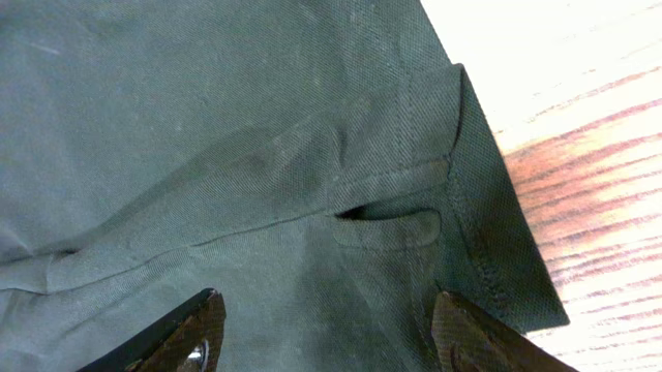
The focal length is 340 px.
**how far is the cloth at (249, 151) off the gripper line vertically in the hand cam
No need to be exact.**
Jog 1 inch up.

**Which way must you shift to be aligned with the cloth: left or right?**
Easy: left.

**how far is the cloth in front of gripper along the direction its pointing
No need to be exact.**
3 inches.

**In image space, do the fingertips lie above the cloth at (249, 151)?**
No.

